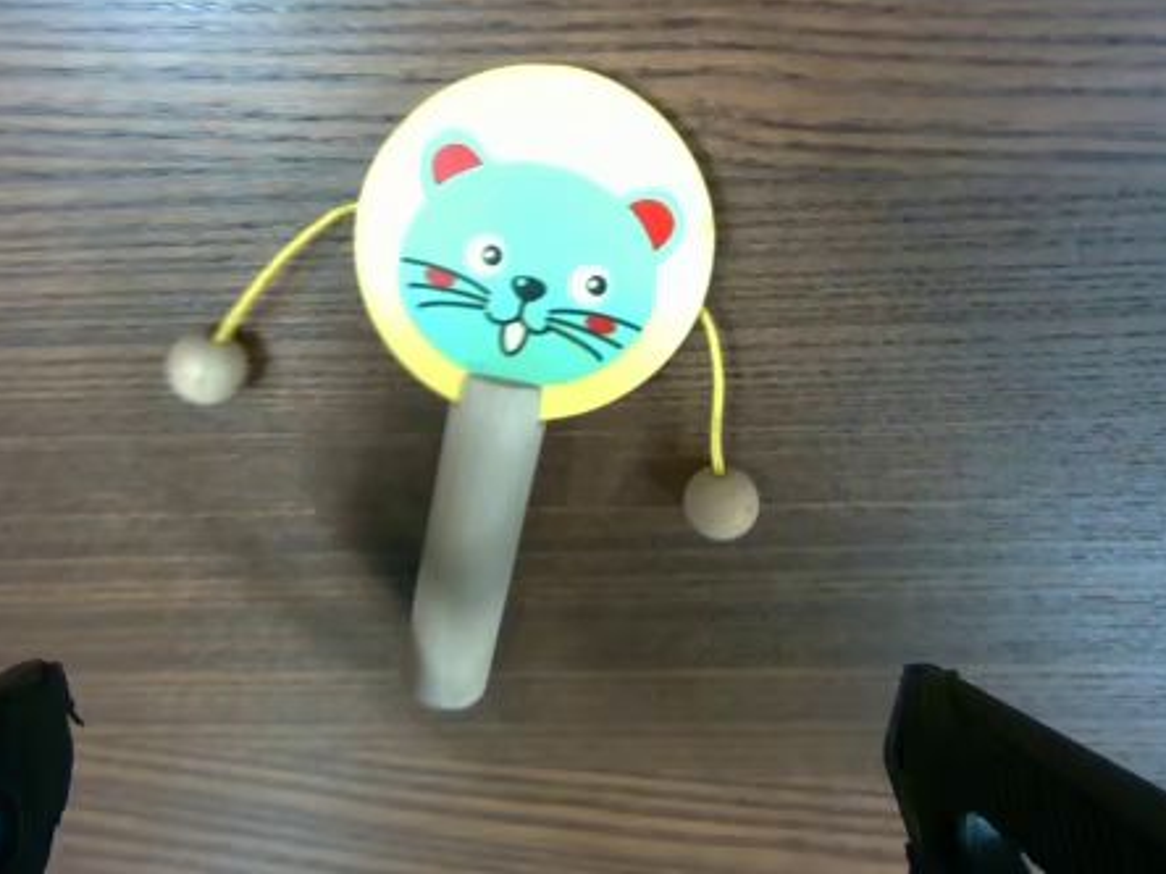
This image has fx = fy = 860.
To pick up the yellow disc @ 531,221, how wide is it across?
5.0 cm.
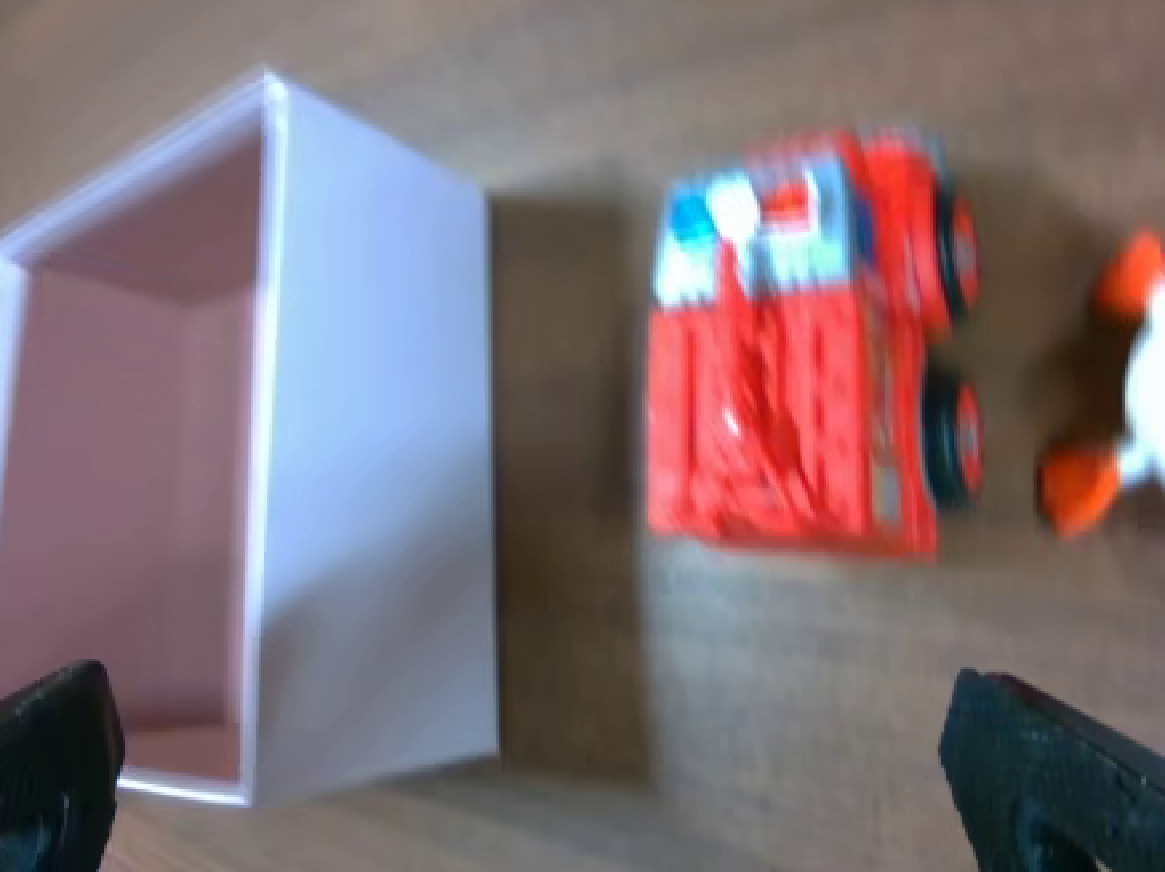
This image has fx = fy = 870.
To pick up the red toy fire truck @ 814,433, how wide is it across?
5.8 cm.
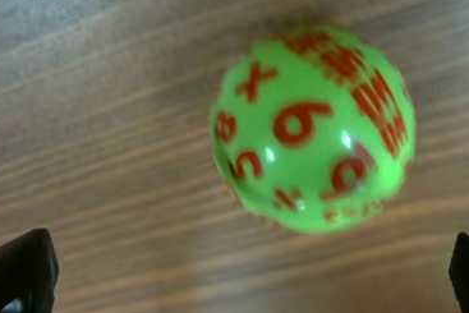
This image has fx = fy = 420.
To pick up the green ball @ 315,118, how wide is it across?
5.9 cm.
